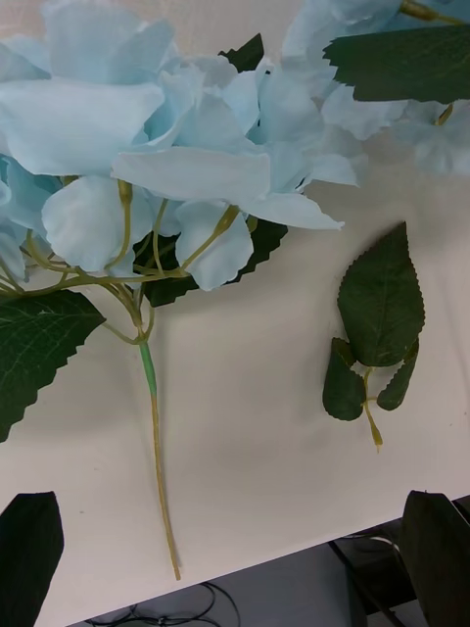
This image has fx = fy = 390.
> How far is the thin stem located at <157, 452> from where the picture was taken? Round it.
It's about 22 cm away.
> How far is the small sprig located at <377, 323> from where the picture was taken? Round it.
It's about 19 cm away.
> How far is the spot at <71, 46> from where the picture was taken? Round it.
It's about 10 cm away.
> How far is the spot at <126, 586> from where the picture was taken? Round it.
It's about 25 cm away.
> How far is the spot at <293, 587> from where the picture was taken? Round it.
It's about 126 cm away.
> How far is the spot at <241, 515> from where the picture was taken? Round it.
It's about 24 cm away.
